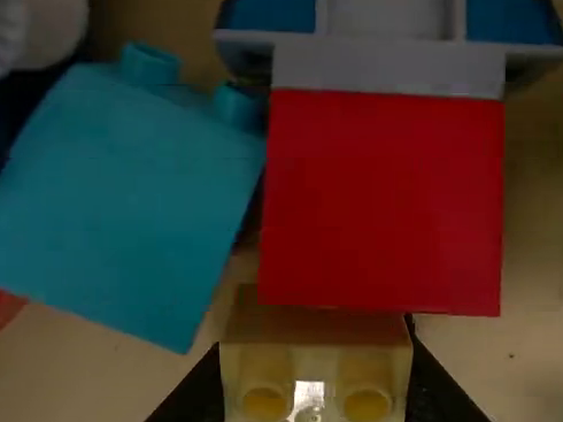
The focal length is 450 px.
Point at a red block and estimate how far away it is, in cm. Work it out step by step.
Location: (384, 211)
Opposite edges: (265, 195), (501, 208)
Span in the image = √((501 − 265)² + (208 − 195)²) = 236 px
Physical span ≈ 3.2 cm
Distance from the camera = focal length × physical span / span in the image = 450 × 3.2 / 236 = 6.1 cm
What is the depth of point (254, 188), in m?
0.067
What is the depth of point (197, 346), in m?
0.106
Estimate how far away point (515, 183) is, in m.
0.089
